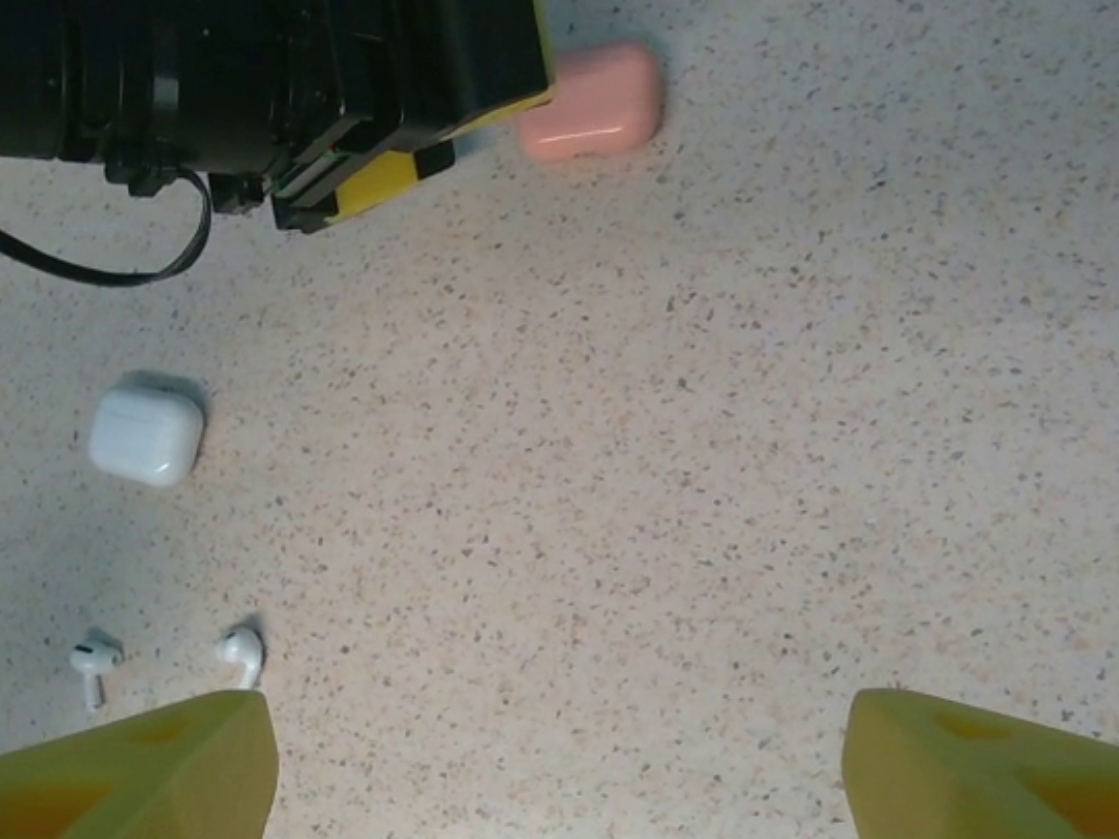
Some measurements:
**Check whether the width of the pink case is under 2 centimetres.**
no

**Give the true size of the pink case along its longest axis.**
5.9 centimetres

**What is the distance between the camera and the pink case?**
31.6 centimetres

